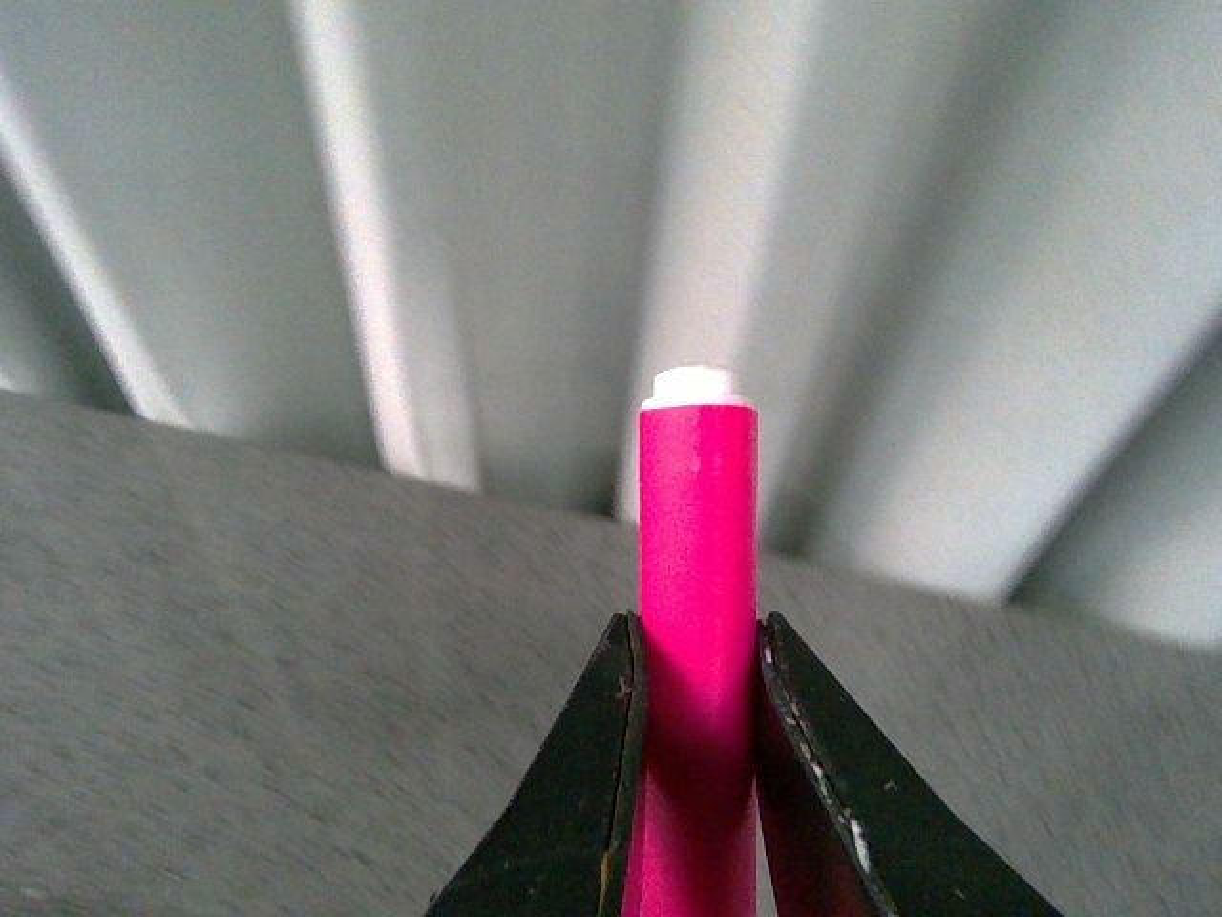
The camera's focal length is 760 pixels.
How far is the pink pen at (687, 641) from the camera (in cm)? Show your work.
Physical span ≈ 1.3 cm
Edge pixels: (646, 641), (753, 641)
Span in pixels = 753 − 646 = 107 px
Depth = focal length × physical span / span in pixels = 760 × 1.3 / 107 = 9.2 cm
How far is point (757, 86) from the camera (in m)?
0.199
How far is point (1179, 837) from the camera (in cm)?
26.6
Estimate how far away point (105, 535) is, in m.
0.321
